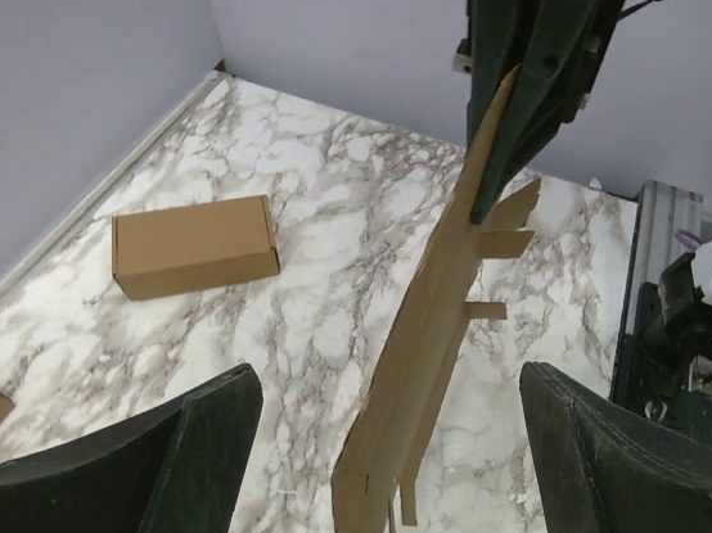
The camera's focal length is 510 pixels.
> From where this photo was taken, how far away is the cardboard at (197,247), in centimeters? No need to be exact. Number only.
59
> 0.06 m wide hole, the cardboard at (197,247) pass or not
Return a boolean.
false
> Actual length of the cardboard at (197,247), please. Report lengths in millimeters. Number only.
182
